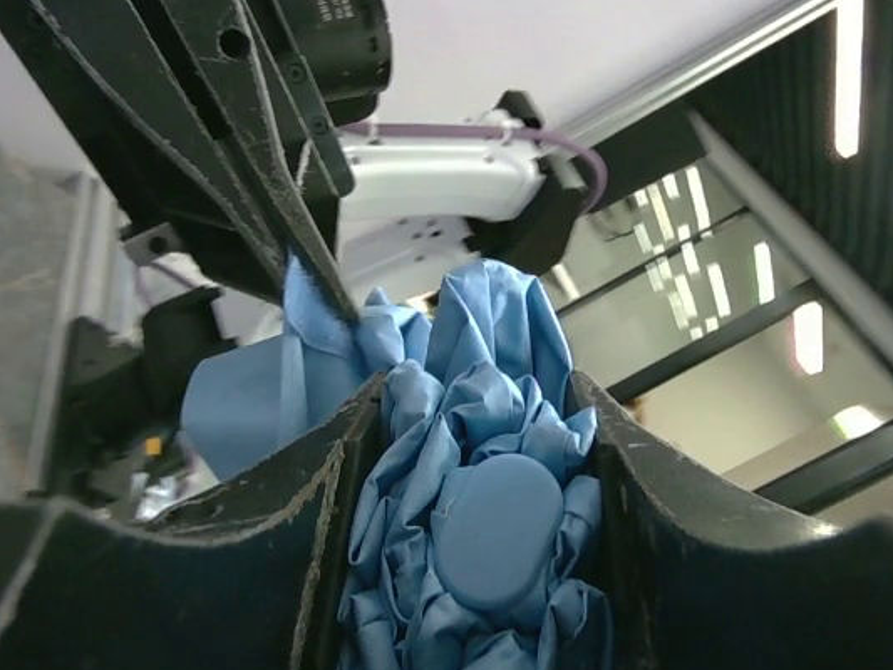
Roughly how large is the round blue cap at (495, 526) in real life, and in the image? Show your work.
Actual size ≈ 2.2 cm
Endpoints: (461, 601), (527, 456)
Size in pixels = √((527 − 461)² + (601 − 456)²) = 159 px
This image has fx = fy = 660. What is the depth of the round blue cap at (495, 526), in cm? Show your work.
Depth = focal length × actual size ÷ size in pixels = 660 × 2.2 ÷ 159 = 9.1 cm
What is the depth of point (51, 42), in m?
0.173
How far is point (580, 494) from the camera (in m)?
0.095
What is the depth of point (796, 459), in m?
3.125
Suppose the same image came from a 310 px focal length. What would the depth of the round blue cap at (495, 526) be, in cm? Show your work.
Depth = focal length × actual size ÷ size in pixels = 310 × 2.2 ÷ 159 = 4.3 cm
